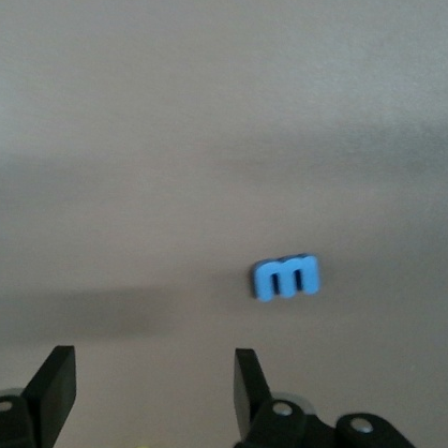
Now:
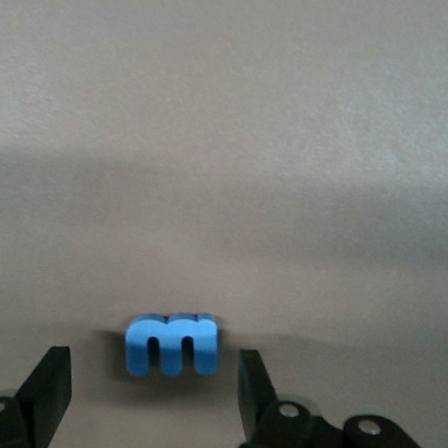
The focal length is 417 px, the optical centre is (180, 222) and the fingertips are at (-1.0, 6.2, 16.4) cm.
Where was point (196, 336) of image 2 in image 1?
[303, 268]
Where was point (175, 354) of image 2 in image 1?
[290, 283]
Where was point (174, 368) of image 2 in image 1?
[289, 291]
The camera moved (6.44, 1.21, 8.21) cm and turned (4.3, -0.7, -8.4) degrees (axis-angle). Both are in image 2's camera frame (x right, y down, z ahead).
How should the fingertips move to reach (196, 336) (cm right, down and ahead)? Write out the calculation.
Same point in image 1: (303, 268)
Lens distortion: small
With the camera's turn undone = (303, 268) rotated by (-4.3, 0.7, 8.4) degrees = (300, 318)
Parallax in x = 300 - 196 = 104 px
Pixels from centre = 300 - 180 = 120 px
Depth = (focal length * move right - pixels from centre * move ahead) / parallax = (417 * 6.44 - 120 * 8.21) / 104 = (2685.48 - 985.2) / 104 = 1700.28 / 104 = 16.3 cm
Right of the camera = (x - centre x) * depth / focal length = (196 - 180) * 16.3 / 417 = 0.6 cm
Down from the camera = (y - centre y) * depth / focal length = (336 - 222) * 16.3 / 417 = 4.5 cm
From the fingertips = (right, down, depth) - fingertips = (0.6, 4.5, 16.3) - (-1.0, 6.2, 16.4) = (1.6, -1.7, -0.1) cm
Between the fingers? maybe
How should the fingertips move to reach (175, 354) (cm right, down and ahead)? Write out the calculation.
Same point in image 1: (290, 283)
Lens distortion: small
With the camera's turn undone = (290, 283) rotated by (-4.3, 0.7, 8.4) degrees = (285, 332)
Parallax in x = 285 - 175 = 110 px
Pixels from centre = 285 - 180 = 105 px
Depth = (focal length * move right - pixels from centre * move ahead) / parallax = (417 * 6.44 - 105 * 8.21) / 110 = (2685.48 - 862.05) / 110 = 1823.43 / 110 = 16.6 cm
Right of the camera = (x - centre x) * depth / focal length = (175 - 180) * 16.6 / 417 = -0.2 cm
Down from the camera = (y - centre y) * depth / focal length = (354 - 222) * 16.6 / 417 = 5.3 cm
From the fingertips = (right, down, depth) - fingertips = (-0.2, 5.3, 16.6) - (-1.0, 6.2, 16.4) = (0.8, -0.9, 0.2) cm
Between the fingers? yes
